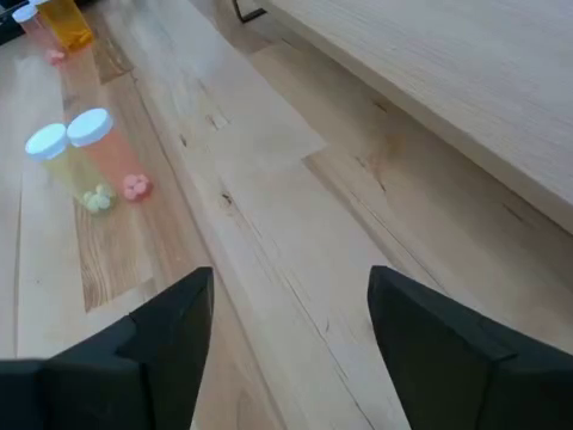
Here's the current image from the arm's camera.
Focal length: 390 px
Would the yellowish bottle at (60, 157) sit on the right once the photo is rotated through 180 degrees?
yes

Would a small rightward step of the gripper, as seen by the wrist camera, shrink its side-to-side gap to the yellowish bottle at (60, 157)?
no

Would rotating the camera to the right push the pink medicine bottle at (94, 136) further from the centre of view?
yes

